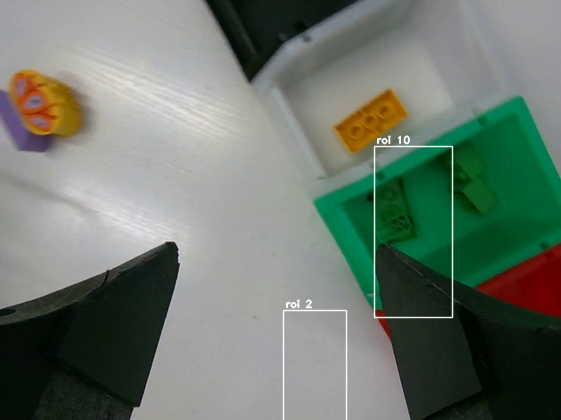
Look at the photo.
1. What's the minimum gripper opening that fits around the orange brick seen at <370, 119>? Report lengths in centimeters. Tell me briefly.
My estimate is 3.2 centimeters.
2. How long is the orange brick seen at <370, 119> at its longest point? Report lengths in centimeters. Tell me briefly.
I'd put the orange brick seen at <370, 119> at 6.3 centimeters.
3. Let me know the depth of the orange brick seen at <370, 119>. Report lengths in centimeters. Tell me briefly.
Around 32.3 centimeters.
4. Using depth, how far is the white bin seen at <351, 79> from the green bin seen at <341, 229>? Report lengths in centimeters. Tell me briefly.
Around 14.9 centimeters, point to point.
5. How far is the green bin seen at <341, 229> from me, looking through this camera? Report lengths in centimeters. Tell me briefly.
The green bin seen at <341, 229> sits about 31.4 centimeters away.
